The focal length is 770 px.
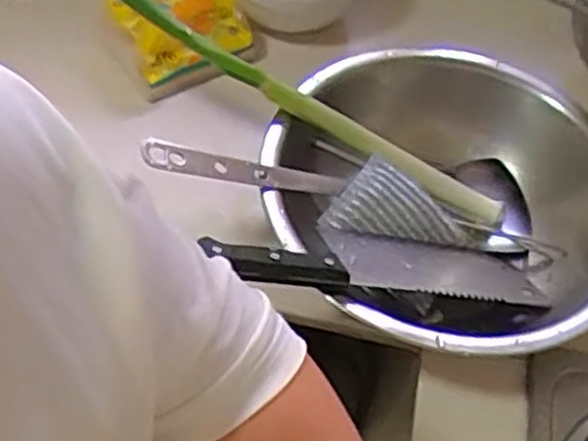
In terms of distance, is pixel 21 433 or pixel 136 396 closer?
pixel 21 433

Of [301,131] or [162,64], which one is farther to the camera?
[162,64]

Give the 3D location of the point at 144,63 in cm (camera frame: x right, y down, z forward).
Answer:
(-15.1, -15.9, 76.6)

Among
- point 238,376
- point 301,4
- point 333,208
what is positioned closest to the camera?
point 238,376

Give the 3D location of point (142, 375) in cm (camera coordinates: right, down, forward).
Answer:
(-5.3, 5.4, 26.9)

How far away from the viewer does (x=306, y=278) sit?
53.3 cm

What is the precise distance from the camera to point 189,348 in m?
0.290

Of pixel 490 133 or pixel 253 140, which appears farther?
pixel 253 140

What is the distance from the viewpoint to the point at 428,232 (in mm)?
655

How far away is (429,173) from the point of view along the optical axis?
0.667 meters

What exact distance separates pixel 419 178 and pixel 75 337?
1.493 ft

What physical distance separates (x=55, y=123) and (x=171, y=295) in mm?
77

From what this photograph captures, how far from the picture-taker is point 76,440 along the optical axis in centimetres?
24.7

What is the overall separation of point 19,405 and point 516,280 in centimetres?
50.9

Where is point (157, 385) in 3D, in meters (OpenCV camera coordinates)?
(-0.049, 0.059, 0.274)

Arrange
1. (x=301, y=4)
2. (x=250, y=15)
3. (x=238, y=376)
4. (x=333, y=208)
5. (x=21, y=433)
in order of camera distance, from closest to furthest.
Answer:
(x=21, y=433) → (x=238, y=376) → (x=333, y=208) → (x=301, y=4) → (x=250, y=15)

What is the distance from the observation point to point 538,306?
0.615 m

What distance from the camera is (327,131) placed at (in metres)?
0.657

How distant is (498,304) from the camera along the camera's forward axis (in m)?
0.593

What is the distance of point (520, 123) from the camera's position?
690 millimetres

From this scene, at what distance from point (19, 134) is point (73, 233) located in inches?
1.42

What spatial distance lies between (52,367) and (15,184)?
0.059 meters

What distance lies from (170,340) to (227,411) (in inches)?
1.60
